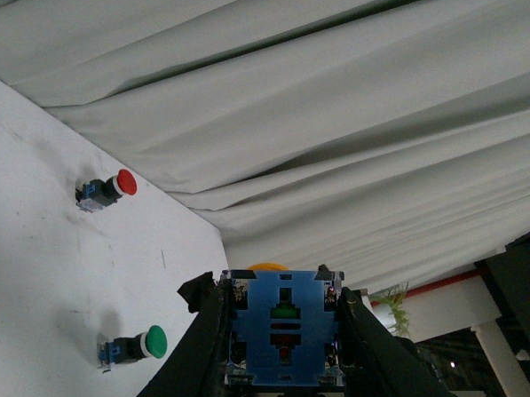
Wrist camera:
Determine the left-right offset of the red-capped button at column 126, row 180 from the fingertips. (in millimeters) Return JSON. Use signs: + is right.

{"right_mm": -166}

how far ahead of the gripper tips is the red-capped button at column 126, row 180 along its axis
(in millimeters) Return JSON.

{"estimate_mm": 351}

